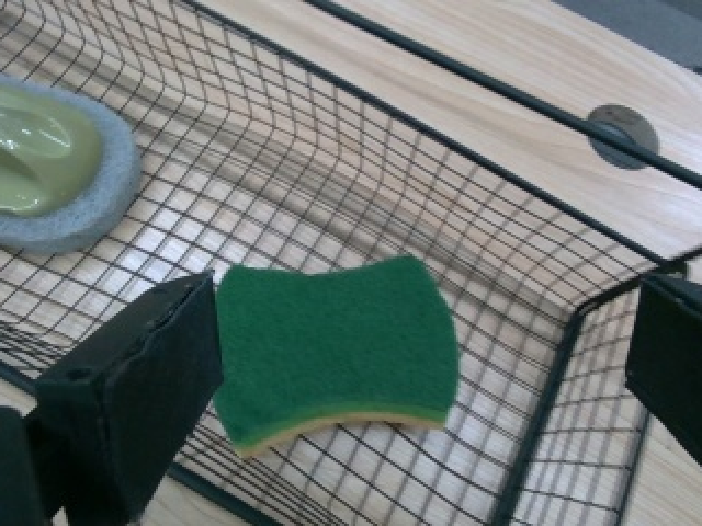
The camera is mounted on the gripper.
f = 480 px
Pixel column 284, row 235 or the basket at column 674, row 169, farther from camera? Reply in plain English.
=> Looking at pixel column 284, row 235 and the basket at column 674, row 169, the one further back is pixel column 284, row 235.
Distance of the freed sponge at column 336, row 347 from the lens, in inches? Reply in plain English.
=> Seen from the camera, the freed sponge at column 336, row 347 lies at a depth of 7.5 in.
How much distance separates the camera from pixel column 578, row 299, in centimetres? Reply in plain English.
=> Along the camera's viewing axis, pixel column 578, row 299 is 24.3 cm out.
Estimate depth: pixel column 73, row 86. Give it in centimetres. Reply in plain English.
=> The depth of pixel column 73, row 86 is 26.5 cm.
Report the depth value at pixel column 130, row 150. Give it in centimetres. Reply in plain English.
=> The camera is separated from pixel column 130, row 150 by 23.5 cm.
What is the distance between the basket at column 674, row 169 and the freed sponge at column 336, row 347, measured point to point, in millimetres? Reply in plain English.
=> The distance of the basket at column 674, row 169 from the freed sponge at column 336, row 347 is about 130 mm.
